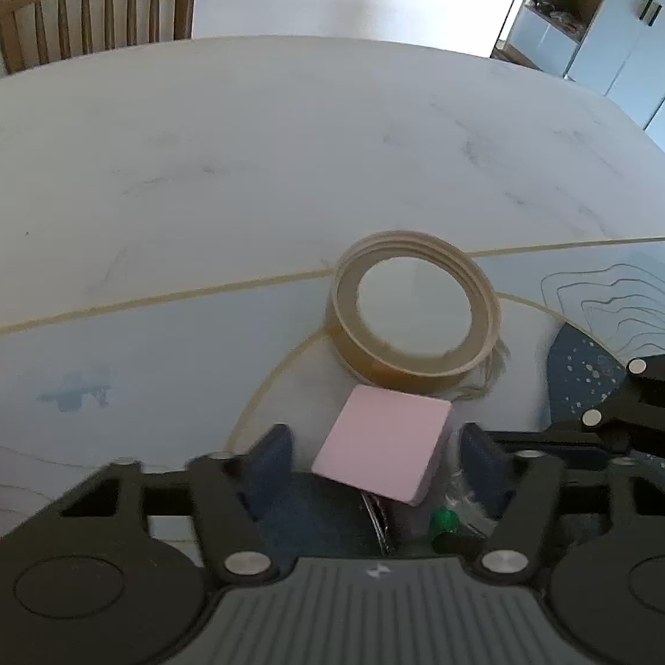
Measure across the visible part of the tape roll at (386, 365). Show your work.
True size ≈ 7.5 cm
Edge pixels: (330, 292), (498, 333)
Apparent size = √((498 - 330)² + (333 - 292)²) = 173 px
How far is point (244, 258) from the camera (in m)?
0.208
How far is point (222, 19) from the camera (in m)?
0.788
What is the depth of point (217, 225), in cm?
21.5
